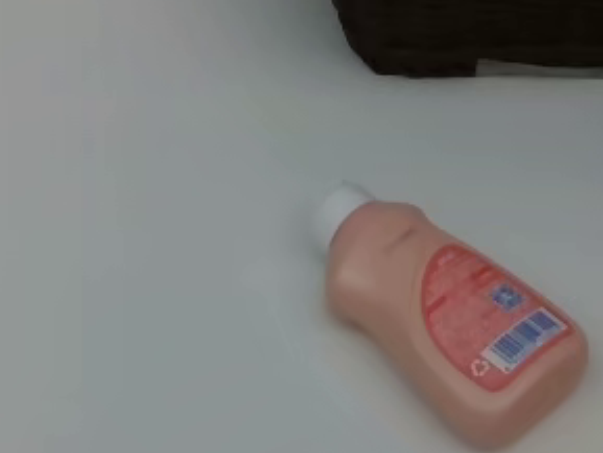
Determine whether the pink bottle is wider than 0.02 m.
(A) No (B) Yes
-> (B) Yes
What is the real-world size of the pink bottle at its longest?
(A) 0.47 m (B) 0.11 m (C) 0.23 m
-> (B) 0.11 m
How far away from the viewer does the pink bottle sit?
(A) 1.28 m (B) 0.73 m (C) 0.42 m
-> (C) 0.42 m
